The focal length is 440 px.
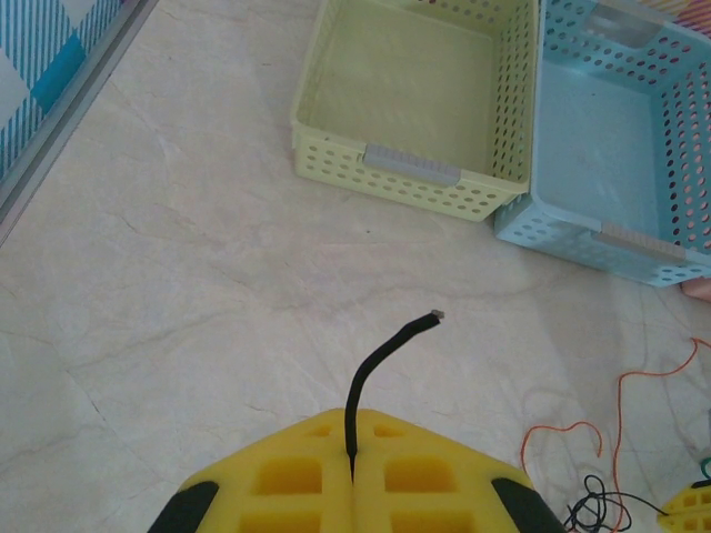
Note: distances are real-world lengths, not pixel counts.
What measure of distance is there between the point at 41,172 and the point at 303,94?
9.56 inches

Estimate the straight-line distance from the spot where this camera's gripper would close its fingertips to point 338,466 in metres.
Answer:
0.03

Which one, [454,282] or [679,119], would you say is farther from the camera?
[679,119]

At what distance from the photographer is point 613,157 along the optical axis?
498 millimetres

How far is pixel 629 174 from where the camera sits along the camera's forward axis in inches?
19.41

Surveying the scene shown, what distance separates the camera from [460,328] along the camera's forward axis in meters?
0.40

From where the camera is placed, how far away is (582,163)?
1.597ft

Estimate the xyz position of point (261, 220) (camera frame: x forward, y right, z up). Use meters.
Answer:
(0.397, -0.080, 0.043)

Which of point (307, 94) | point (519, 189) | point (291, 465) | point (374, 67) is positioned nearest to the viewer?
point (291, 465)

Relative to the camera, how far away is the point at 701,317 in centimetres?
44.7

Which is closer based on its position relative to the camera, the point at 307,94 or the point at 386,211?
the point at 307,94

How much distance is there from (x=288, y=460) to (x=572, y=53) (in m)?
0.60

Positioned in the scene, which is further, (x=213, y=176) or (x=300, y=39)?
(x=300, y=39)

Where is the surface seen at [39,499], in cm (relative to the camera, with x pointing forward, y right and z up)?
(29.5, -21.1, -15.8)

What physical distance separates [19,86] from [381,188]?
0.35 m

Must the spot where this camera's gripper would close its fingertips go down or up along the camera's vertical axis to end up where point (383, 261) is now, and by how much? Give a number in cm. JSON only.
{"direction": "up", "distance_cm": 4.1}

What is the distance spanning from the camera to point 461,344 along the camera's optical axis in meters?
0.39

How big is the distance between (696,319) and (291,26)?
535 mm

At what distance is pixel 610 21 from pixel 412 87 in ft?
0.77

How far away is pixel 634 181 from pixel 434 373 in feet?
1.10

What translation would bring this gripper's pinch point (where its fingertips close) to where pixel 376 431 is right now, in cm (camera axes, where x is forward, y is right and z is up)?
(-1.3, 0.4, 0.5)

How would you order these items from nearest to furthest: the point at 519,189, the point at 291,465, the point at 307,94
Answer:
the point at 291,465, the point at 519,189, the point at 307,94

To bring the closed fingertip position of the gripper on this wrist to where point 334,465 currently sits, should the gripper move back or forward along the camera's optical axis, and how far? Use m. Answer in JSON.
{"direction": "back", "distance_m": 0.025}

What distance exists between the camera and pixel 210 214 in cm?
39.0

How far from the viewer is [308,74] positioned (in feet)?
1.21

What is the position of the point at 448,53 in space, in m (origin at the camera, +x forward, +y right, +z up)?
(0.511, 0.117, 0.253)

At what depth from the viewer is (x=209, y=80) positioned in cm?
44.1
